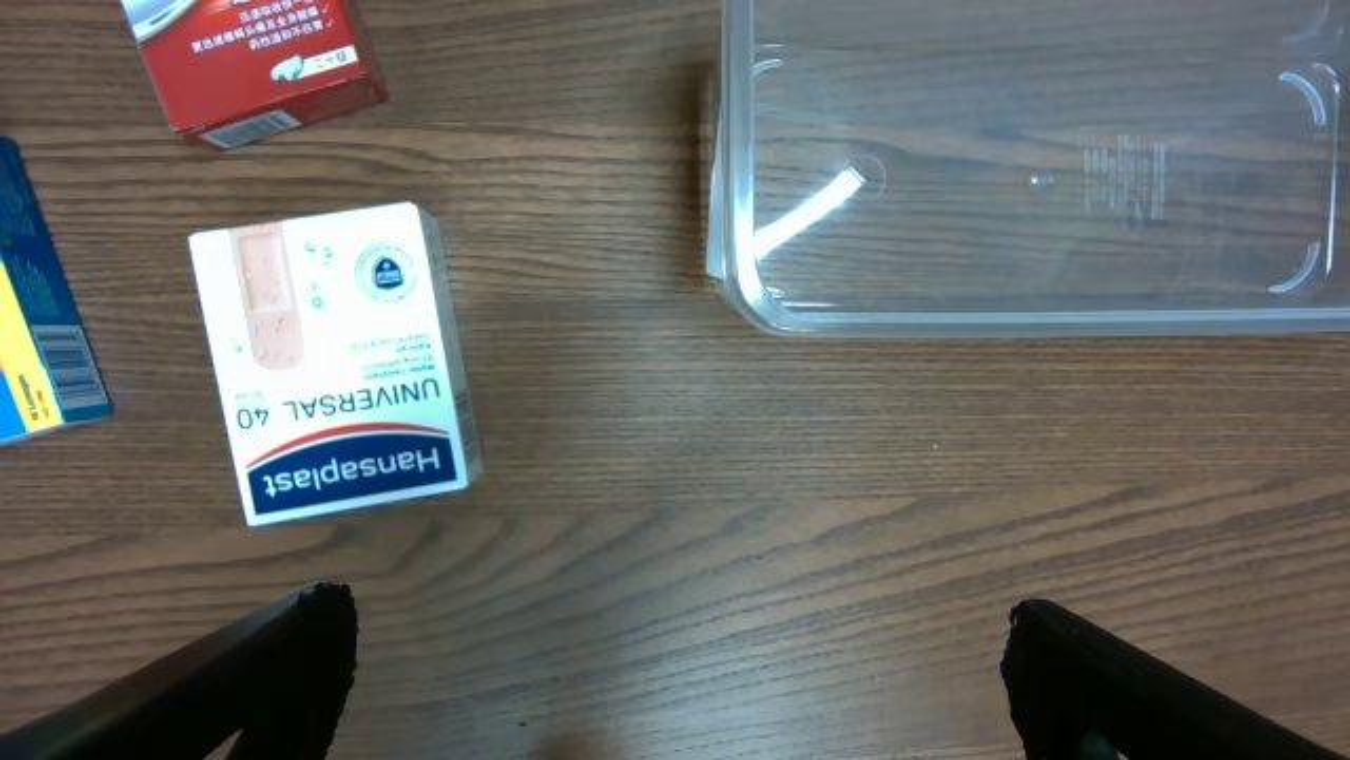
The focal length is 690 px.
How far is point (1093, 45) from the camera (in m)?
0.304
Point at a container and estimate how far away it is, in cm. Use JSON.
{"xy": [1028, 167], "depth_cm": 30.5}
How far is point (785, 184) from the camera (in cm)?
29.4
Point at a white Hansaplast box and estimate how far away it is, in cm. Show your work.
Pixel: (321, 286)
Endpoints: (311, 217), (363, 506)
Size in the image = sqrt((363 - 311)^2 + (506 - 217)^2) = 294 px
Real size: about 10.6 cm
Depth = focal length * real size / size in the image = 690 * 10.6 / 294 = 24.9 cm
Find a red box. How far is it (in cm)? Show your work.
Pixel: (260, 66)
Endpoints: (150, 74), (378, 74)
Size in the image = 378 - 150 = 228 px
Real size: about 7.7 cm
Depth = focal length * real size / size in the image = 690 * 7.7 / 228 = 23.3 cm
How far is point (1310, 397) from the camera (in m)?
0.328
